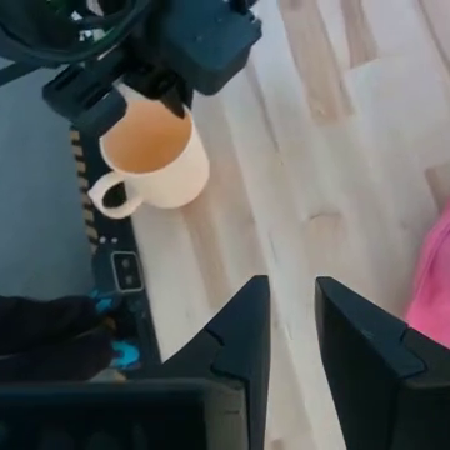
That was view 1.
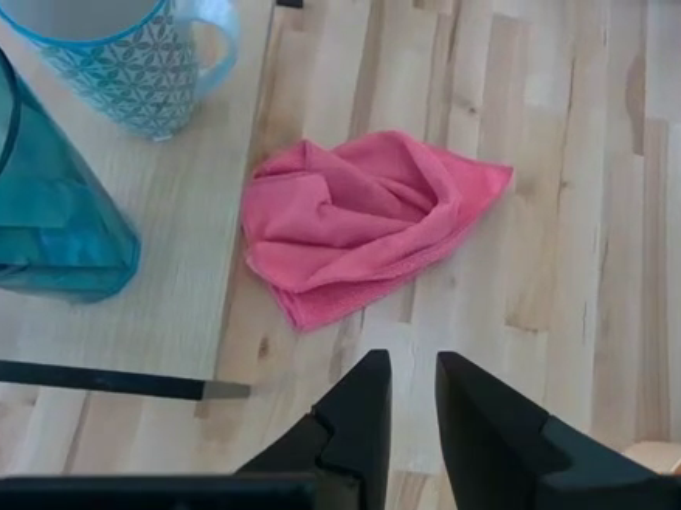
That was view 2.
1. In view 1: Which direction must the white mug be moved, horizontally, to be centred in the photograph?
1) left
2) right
2
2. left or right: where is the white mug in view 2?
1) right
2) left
2
